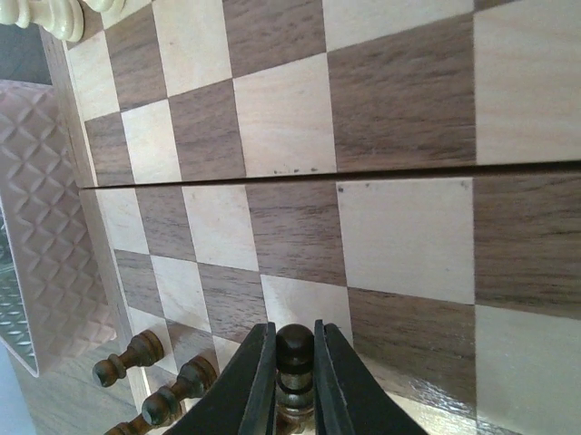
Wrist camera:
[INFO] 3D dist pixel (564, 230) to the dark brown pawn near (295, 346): 6.3 cm
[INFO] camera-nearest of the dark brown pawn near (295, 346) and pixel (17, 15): the dark brown pawn near (295, 346)
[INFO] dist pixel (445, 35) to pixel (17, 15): 14.2 cm
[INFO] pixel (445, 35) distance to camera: 6.7 cm
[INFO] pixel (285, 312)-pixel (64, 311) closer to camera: pixel (285, 312)
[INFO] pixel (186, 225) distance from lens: 12.9 cm
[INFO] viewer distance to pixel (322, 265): 9.7 cm
